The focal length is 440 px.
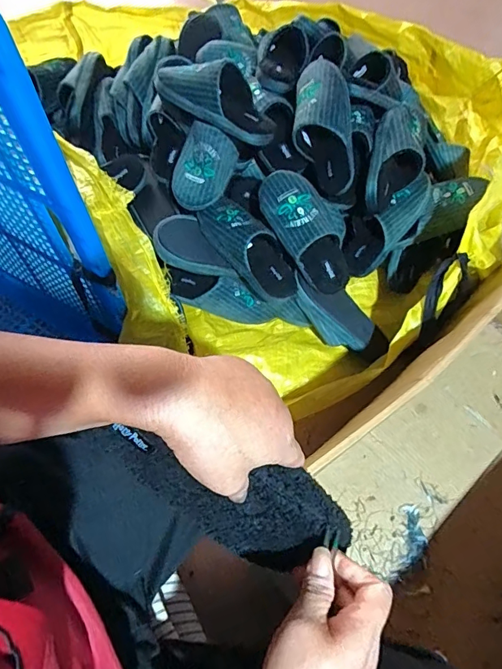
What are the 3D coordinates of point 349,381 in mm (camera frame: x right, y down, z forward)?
(183, 88, 823)

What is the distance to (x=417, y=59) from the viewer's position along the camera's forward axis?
4.039 ft

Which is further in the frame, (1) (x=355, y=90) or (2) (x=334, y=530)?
(1) (x=355, y=90)

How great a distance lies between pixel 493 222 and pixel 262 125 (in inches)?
20.45

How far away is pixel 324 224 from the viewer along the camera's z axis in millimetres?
823

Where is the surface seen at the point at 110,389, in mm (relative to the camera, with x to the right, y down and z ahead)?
(-83, 32, 259)

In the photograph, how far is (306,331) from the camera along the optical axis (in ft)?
3.203

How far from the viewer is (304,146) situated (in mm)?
873

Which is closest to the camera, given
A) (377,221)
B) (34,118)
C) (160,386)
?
(160,386)

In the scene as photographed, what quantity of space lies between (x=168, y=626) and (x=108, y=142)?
3.061 feet

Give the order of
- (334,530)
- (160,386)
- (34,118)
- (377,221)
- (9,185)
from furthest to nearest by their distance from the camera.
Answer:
(377,221)
(9,185)
(34,118)
(334,530)
(160,386)

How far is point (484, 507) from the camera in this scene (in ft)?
2.731

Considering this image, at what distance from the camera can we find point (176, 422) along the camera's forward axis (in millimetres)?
261

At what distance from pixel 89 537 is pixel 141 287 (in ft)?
1.663

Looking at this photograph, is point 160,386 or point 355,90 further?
point 355,90

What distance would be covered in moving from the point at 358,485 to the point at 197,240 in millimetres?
555

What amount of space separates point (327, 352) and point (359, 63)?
0.626 metres

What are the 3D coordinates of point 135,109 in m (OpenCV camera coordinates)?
(-0.265, -0.517, 0.999)

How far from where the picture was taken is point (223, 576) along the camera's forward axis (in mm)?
752

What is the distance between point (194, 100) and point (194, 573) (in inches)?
32.74

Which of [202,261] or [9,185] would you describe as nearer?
[9,185]

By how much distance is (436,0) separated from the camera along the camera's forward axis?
176.4cm

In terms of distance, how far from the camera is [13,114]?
47.6cm
